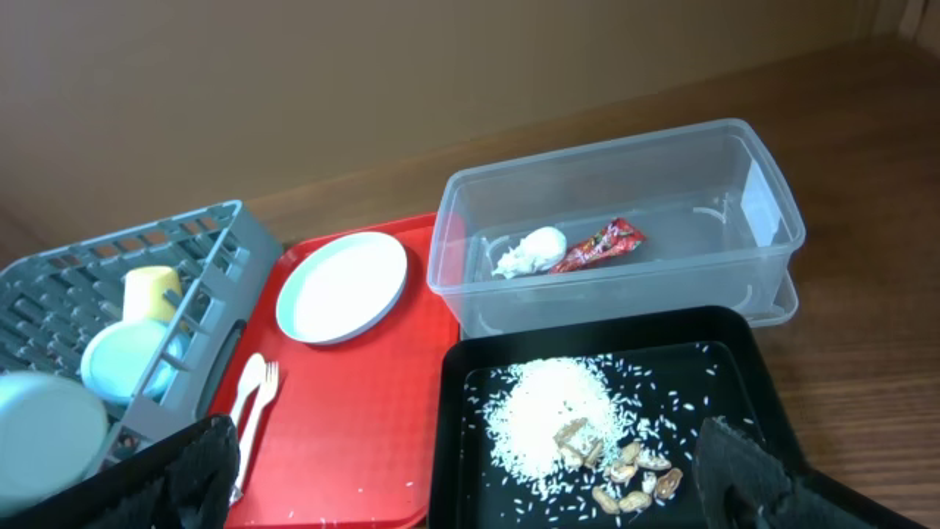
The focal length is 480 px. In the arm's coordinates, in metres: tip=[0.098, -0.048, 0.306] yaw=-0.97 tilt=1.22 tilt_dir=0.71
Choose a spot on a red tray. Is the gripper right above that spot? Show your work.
Red tray: pixel (344, 453)
Where the gripper would land: below the picture
Error right in the picture: about -0.224 m
Error up in the picture: about 0.149 m
Picture right, in the arm's axes = (cos(yaw), sin(yaw)) = (cos(-0.97), sin(-0.97)) = (0.565, -0.825)
Picture up, in the arm's axes = (-sin(yaw), cos(yaw)) = (0.825, 0.565)
Move = error right * picture right + error up * picture up = -0.224 * (0.565, -0.825) + 0.149 * (0.825, 0.565) = (-0.004, 0.269) m
Goal = tip + move = (0.098, -0.048) + (-0.004, 0.269) = (0.094, 0.221) m
Distance to move = sqrt((-0.004)^2 + 0.269^2) = 0.269 m
Lined up (within 0.02 m)? 0.269 >= 0.02, so no
